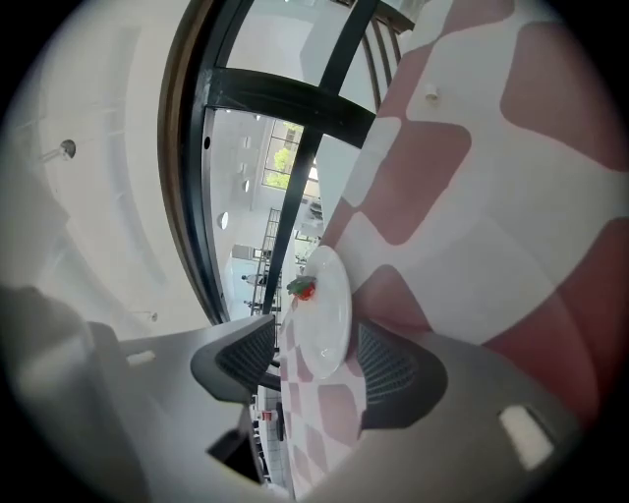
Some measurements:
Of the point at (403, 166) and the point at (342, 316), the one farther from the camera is the point at (342, 316).
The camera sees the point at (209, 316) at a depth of 508 mm.
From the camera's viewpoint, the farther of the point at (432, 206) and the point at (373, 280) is the point at (373, 280).
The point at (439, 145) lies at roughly 63 mm from the camera.
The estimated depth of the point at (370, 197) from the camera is 129 mm.
